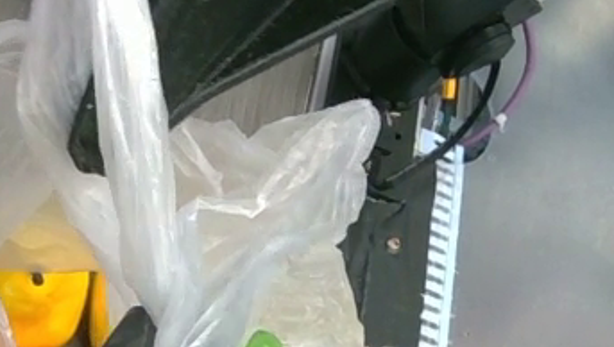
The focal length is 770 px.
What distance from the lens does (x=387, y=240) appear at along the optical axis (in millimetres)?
534

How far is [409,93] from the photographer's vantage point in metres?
0.56

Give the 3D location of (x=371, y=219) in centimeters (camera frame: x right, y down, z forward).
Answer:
(4.1, 3.1, 53.5)

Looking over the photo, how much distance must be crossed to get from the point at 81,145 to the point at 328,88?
17.15 inches

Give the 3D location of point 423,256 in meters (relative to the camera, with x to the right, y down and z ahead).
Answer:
(0.077, 0.058, 0.546)

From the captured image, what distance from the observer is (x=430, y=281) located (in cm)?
54.2

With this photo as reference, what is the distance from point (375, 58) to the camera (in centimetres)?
55.1

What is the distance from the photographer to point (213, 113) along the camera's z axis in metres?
0.51

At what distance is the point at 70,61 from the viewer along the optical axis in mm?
134

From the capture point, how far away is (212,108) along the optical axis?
513 mm

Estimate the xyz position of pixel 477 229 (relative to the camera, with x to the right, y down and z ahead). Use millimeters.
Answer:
(119, 42, 582)

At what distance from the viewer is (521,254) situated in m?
0.59

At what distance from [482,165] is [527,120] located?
0.232 feet

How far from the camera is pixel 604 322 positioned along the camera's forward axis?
60.5cm
